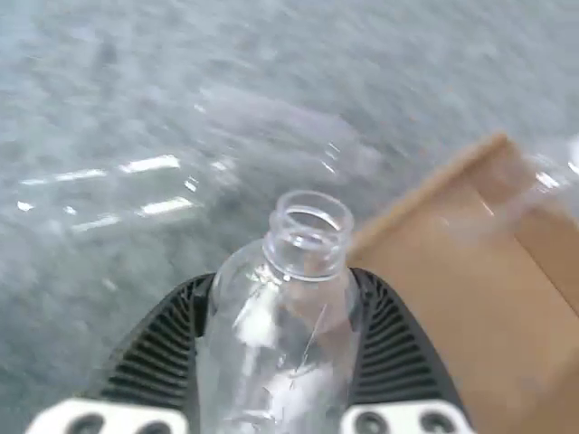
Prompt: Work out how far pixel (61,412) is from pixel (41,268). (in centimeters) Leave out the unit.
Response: 19.6

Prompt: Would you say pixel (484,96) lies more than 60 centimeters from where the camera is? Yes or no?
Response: no

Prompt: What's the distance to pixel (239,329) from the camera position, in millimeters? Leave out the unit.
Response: 111

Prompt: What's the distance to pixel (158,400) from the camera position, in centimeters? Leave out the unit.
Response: 8.2

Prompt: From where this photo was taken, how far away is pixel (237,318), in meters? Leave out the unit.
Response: 0.112

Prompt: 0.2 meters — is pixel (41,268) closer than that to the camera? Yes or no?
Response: no

